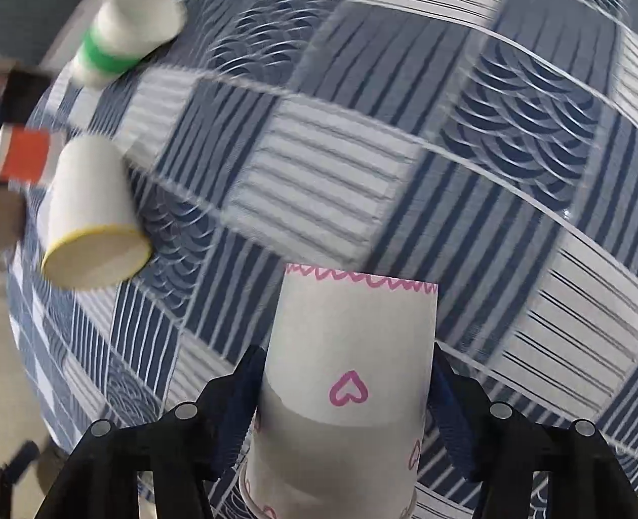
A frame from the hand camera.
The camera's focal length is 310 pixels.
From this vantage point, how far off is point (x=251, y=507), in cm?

8.4 centimeters

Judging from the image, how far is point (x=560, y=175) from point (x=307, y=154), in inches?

4.8 inches

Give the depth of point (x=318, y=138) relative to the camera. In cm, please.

14.7 centimeters

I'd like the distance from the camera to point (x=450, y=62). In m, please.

0.121 meters

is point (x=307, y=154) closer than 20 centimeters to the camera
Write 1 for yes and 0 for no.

1

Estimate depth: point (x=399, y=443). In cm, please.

8.1 centimeters

